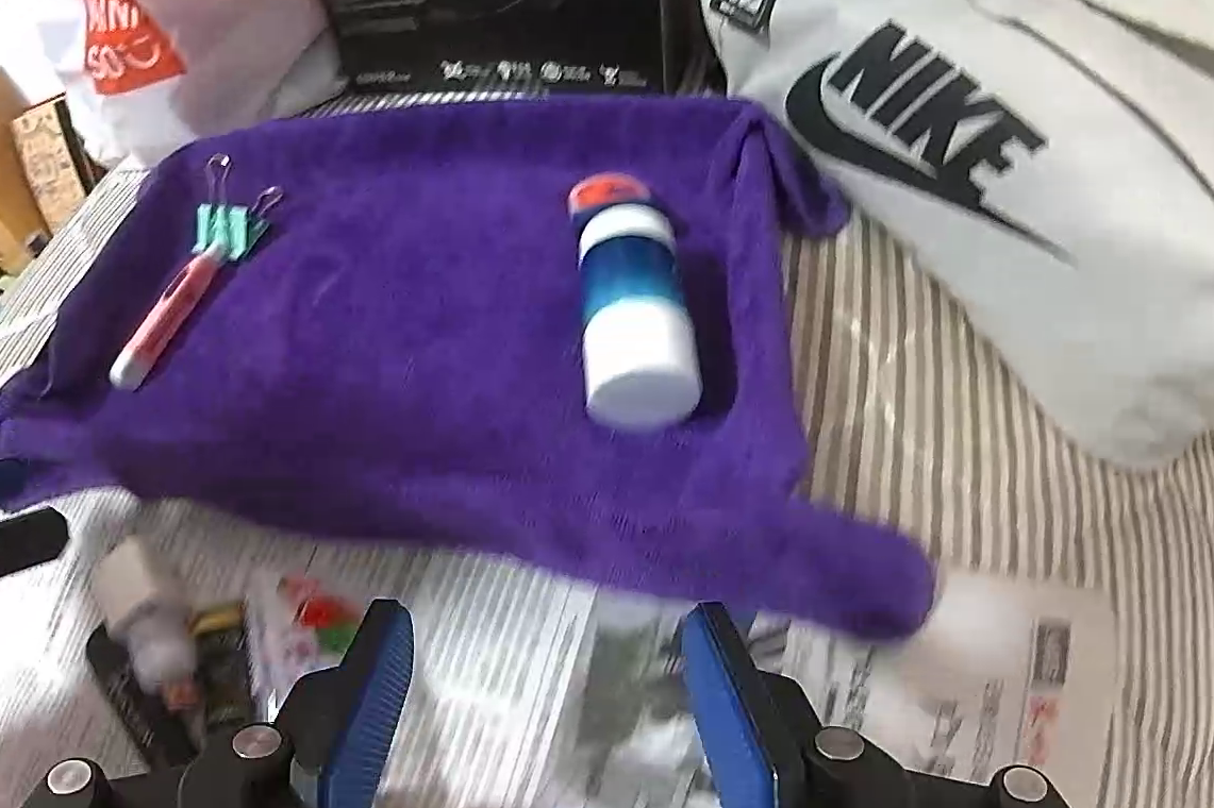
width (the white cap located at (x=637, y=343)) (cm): 3.4
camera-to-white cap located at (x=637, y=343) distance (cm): 19.2
